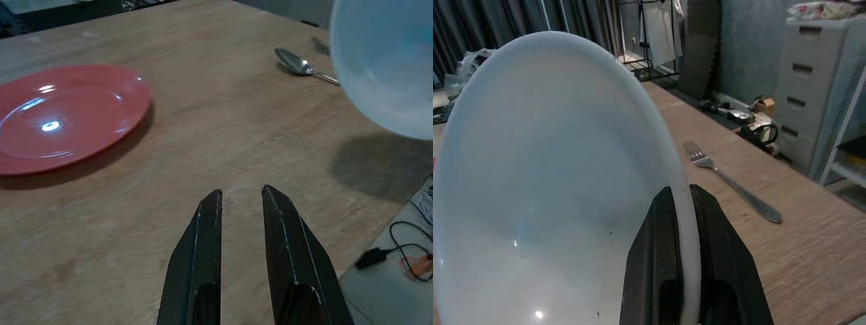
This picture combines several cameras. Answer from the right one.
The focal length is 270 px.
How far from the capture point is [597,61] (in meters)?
0.084

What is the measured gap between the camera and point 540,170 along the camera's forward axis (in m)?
0.146

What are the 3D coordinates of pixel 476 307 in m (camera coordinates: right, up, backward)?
(-0.086, -0.074, -0.139)

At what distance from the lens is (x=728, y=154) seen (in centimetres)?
39.2

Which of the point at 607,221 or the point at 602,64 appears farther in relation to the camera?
the point at 607,221

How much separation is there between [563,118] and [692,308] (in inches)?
3.90

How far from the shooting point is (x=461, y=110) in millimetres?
134

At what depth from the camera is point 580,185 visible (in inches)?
5.33

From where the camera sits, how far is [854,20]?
0.932 meters

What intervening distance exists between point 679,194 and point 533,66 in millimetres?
86

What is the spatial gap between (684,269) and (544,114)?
0.102 m

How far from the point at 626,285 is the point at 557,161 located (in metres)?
0.091

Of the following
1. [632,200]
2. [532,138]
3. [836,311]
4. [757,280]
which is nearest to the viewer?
[757,280]

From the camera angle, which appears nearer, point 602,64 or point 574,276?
point 602,64

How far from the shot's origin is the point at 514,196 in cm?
15.2

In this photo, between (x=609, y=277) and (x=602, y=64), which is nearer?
(x=602, y=64)

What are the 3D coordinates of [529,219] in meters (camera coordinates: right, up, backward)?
(-0.065, -0.033, -0.151)

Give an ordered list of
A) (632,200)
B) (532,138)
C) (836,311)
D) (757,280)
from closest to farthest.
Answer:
(757,280), (632,200), (532,138), (836,311)

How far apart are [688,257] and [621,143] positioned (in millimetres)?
61

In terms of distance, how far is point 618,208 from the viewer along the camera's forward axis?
12.2 centimetres

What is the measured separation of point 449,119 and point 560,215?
0.072 metres

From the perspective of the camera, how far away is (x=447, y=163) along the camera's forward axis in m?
0.142

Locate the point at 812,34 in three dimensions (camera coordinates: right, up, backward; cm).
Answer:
(64.2, 48.4, -107.9)
